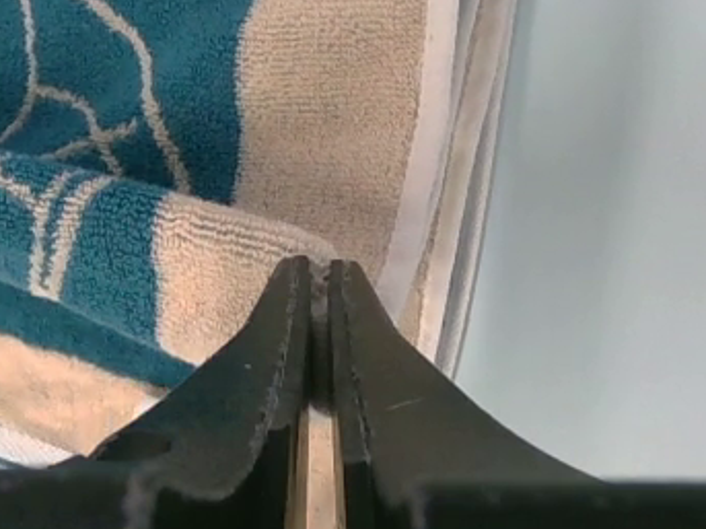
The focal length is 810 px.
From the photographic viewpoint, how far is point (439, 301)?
21.2 cm

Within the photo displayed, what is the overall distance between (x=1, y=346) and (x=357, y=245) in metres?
0.142

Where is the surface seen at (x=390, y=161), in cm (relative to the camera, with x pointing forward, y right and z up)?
(19.7, 0.8, 2.6)

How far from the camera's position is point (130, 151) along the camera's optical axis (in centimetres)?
22.8

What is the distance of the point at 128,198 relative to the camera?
190 millimetres

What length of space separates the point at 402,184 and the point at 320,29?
1.74 inches

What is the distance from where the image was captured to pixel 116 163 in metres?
0.231

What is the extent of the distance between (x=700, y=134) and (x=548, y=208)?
42 mm

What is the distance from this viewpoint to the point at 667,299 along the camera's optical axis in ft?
0.697

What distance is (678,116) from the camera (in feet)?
0.691

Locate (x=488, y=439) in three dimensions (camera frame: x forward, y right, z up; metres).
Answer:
(0.081, 0.014, -0.018)

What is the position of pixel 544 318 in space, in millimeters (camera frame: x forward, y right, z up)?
(224, 53, -15)

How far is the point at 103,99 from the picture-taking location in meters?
0.234

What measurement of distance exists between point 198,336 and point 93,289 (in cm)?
3.1

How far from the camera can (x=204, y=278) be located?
17.8 cm

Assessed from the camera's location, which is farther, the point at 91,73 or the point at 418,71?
the point at 91,73

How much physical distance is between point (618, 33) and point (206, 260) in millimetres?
126

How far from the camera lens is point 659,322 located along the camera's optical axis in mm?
213
